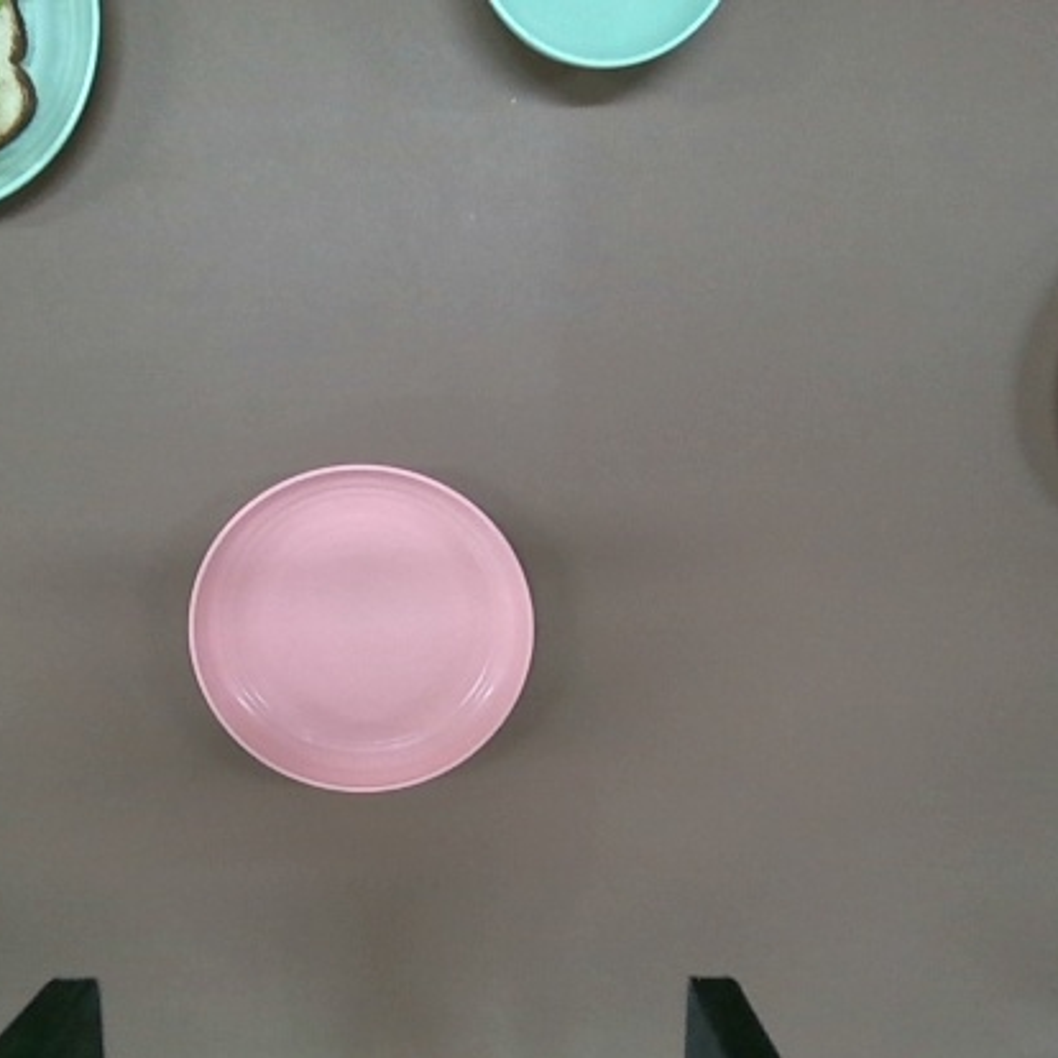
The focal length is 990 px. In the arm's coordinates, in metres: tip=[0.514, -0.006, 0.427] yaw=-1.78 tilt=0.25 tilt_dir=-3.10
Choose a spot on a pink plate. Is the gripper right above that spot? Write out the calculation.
Pink plate: at (366, 629)
Where the gripper would land: (393, 496)
Offset right in the image ~ -0.020 m
Offset up in the image ~ -0.081 m
Image right, in the arm's axes = (cos(yaw), sin(yaw)) = (cos(-1.78), sin(-1.78)) = (-0.208, -0.978)
Image up, in the arm's axes = (-sin(yaw), cos(yaw)) = (0.978, -0.208)
Move = offset right * image right + offset up * image up = -0.020 * (-0.208, -0.978) + (-0.081) * (0.978, -0.208) = (-0.075, 0.036) m
Goal = tip + move = (0.514, -0.006) + (-0.075, 0.036) = (0.439, 0.030) m
Length of the move = sqrt((-0.075)**2 + 0.036**2) = 0.083 m
Lined up (within 0.02 m)? 0.083 >= 0.02, so no
